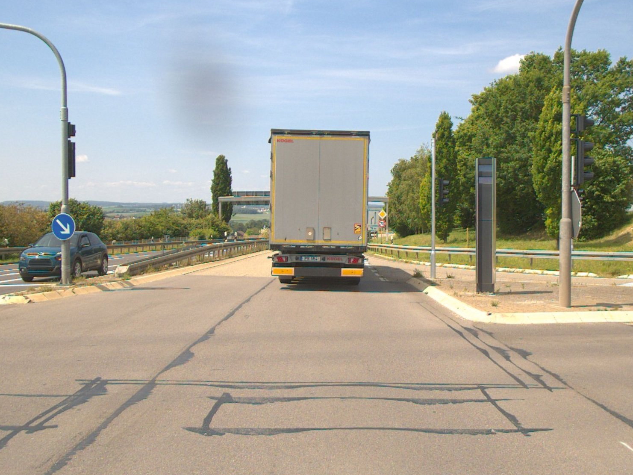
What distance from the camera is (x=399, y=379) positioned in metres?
7.33

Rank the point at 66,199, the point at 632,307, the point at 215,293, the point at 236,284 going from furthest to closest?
the point at 66,199 > the point at 236,284 > the point at 215,293 > the point at 632,307

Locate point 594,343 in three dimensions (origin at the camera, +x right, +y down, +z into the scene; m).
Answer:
(3.98, 1.45, 9.82)

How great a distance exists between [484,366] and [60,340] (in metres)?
5.72

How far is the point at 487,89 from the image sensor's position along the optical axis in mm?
56811

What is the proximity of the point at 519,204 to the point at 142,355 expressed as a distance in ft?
152

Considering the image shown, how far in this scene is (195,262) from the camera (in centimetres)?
2752

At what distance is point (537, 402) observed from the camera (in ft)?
20.9

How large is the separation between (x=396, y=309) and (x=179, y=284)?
7523 mm

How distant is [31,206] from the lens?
4633 centimetres

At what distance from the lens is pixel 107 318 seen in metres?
11.9

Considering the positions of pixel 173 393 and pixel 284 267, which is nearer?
pixel 173 393

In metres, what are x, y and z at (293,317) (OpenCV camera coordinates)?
(-0.42, 1.36, 12.36)

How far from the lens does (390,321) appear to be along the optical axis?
11823mm

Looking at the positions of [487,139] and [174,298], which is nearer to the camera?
[174,298]

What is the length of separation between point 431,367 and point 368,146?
10139mm

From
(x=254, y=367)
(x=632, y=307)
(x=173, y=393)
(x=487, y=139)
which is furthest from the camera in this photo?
(x=487, y=139)

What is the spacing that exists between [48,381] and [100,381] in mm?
510

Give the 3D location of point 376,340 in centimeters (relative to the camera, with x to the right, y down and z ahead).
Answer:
(85, 140, 975)

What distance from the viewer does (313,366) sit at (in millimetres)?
7932

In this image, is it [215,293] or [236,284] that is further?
[236,284]

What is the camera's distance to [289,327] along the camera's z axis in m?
11.1

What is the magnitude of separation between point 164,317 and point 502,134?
3851 centimetres
